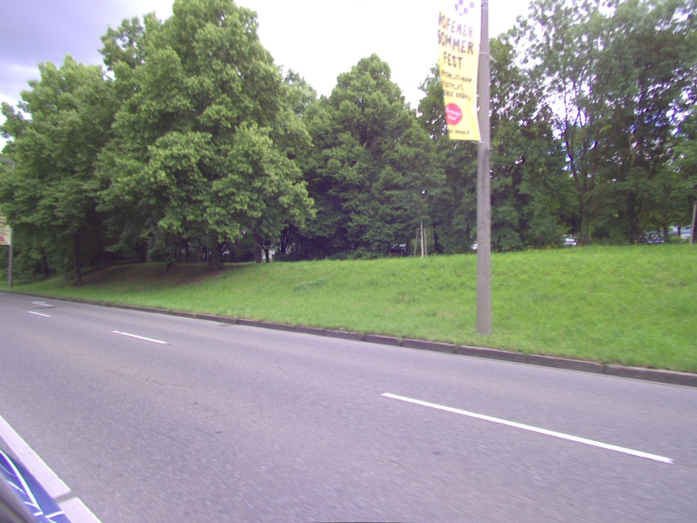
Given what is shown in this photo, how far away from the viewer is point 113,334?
35.2 feet

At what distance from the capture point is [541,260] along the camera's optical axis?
43.6 ft

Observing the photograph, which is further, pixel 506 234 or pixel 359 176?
pixel 359 176

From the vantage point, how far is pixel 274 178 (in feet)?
76.4

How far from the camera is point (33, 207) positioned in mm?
30831

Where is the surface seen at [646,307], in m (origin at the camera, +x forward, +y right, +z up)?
(8.71, 6.11, -0.92)

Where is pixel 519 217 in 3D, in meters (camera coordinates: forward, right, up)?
(31.15, 12.46, 3.13)

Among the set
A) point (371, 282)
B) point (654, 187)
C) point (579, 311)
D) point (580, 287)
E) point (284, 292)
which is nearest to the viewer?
point (579, 311)

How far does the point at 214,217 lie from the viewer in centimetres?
2211

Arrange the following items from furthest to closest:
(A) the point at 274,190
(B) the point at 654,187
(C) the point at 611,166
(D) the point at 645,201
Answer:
(C) the point at 611,166
(D) the point at 645,201
(B) the point at 654,187
(A) the point at 274,190

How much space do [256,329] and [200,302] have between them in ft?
22.0

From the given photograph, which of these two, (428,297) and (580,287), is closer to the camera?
(580,287)

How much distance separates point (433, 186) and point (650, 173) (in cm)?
1639

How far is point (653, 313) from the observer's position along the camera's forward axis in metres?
8.52

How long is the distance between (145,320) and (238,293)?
5161 mm

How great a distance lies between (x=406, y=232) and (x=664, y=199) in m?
18.3

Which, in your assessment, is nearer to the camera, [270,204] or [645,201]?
[270,204]

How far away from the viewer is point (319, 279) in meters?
18.2

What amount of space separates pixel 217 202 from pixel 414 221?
58.1 feet

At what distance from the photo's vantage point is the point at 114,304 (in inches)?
803

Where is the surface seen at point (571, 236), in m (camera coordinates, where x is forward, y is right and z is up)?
(37.71, 19.74, 2.13)

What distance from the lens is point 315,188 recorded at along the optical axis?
37.1 metres

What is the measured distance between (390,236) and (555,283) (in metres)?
23.9
